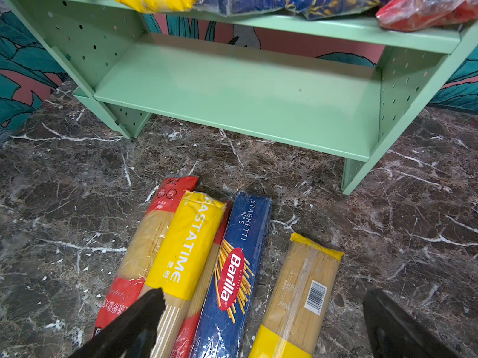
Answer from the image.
Scanning the image left to right, which of the red pack at column 405, row 15 or the blue Barilla pack at column 230, row 294 would the arm reach last?
the red pack

Answer true or false: the blue Barilla pack at column 230, row 294 is to the left of the red pack at column 405, row 15.
true

